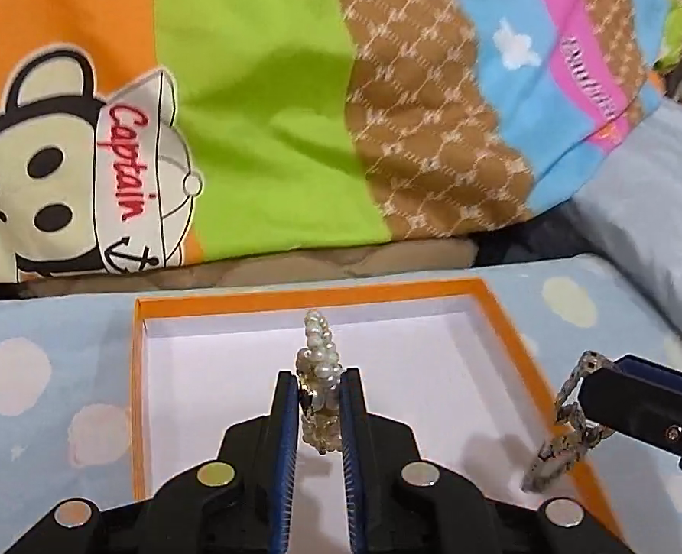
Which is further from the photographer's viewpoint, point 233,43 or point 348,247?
point 348,247

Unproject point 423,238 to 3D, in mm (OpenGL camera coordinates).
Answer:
(71, 33, -400)

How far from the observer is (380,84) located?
0.358 m

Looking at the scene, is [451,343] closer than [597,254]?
Yes

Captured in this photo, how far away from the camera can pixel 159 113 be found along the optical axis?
11.64 inches

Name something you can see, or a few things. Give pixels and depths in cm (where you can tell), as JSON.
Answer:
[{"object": "pearl bracelet", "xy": [319, 354]}, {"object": "striped monkey-print quilt", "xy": [240, 33], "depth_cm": 29.8}, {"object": "white floor", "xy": [195, 377], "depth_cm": 23.2}]

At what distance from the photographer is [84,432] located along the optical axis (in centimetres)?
19.6

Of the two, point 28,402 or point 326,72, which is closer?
point 28,402

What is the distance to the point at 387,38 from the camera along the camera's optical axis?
0.346m

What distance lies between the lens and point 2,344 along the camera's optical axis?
21.5 centimetres

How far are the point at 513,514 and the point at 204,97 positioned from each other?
1.031 feet

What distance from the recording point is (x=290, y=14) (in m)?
0.309

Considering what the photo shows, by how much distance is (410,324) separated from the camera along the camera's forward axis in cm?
28.5

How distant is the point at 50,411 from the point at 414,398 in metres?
0.193

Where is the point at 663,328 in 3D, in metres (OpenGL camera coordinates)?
(0.274, -0.045, -0.331)

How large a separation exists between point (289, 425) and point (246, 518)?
2.7 cm

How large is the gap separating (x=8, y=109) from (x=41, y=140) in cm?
3.2

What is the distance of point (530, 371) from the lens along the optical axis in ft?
0.808
